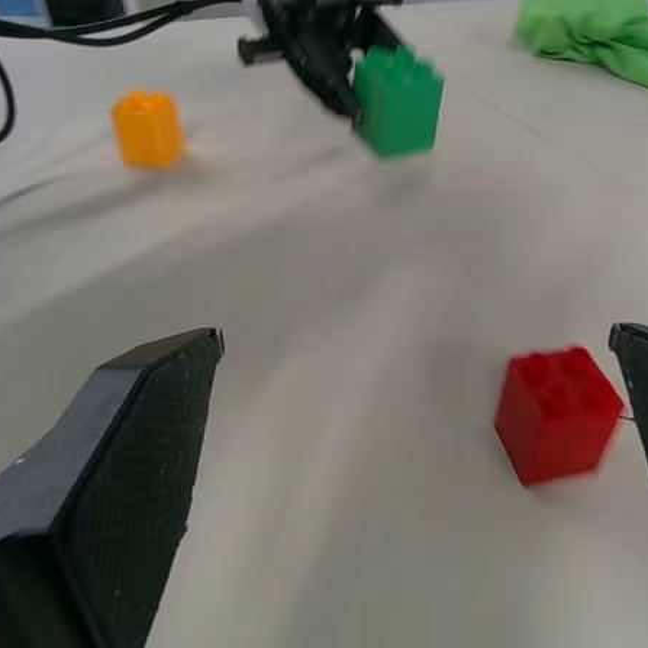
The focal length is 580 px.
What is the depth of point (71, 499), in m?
0.056
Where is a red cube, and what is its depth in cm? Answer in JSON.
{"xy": [561, 408], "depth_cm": 19.3}
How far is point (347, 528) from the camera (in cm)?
19.5
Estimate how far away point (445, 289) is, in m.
0.300
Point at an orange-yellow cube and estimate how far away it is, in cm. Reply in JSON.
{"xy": [151, 141], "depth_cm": 37.7}
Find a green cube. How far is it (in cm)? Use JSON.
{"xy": [399, 90], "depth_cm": 30.7}
